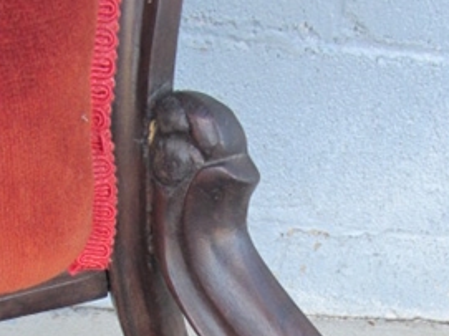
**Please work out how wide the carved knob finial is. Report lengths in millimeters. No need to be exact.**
50 millimeters

